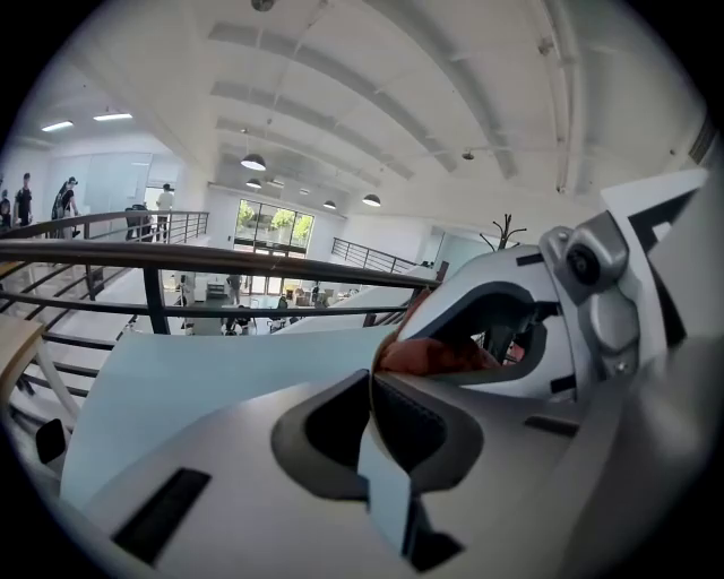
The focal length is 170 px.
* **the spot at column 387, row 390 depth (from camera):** 8.8 centimeters
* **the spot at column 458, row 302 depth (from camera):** 9.6 centimeters
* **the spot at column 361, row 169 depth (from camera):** 473.0 centimeters
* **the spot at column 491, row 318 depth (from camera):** 10.0 centimeters
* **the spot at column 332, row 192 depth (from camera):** 616.8 centimeters
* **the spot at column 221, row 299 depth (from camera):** 529.7 centimeters
